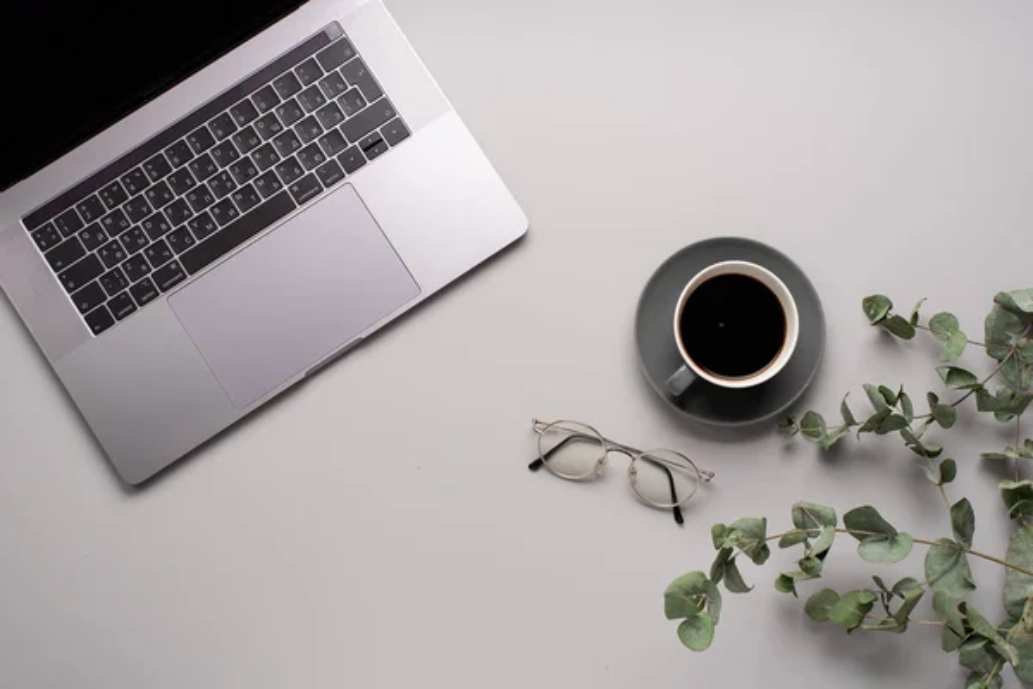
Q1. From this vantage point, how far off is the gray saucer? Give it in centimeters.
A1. 105.8 cm

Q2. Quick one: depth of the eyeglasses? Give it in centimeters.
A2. 106.8 cm

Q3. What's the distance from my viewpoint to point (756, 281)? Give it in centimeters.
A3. 101.7 cm

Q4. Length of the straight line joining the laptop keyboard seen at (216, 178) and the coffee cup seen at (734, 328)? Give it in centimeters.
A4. 39.3 cm

